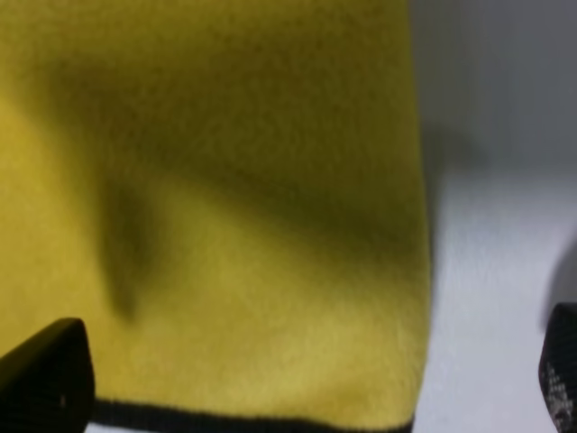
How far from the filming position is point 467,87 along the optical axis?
95 millimetres

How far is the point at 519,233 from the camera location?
10.4 cm

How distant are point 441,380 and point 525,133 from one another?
0.06 metres

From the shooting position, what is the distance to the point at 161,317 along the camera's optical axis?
120 mm

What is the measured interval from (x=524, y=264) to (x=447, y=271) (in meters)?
0.01

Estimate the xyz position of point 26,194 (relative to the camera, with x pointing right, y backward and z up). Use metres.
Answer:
(-0.054, -0.115, 0.004)

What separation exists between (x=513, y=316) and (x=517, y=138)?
37 millimetres

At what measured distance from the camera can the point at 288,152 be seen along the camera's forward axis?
10.0 cm

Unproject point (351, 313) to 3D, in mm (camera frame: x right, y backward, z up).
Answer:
(13, -111, -20)

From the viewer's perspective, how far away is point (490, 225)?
0.10 metres

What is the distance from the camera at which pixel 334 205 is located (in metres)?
0.10

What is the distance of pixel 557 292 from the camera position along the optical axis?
0.11 metres

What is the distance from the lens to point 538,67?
0.301ft

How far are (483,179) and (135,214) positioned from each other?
0.07 meters

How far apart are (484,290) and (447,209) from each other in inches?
0.75

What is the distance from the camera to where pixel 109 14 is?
97 mm

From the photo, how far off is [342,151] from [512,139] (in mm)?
30

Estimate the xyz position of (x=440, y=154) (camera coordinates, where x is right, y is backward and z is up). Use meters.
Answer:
(0.028, -0.101, 0.011)
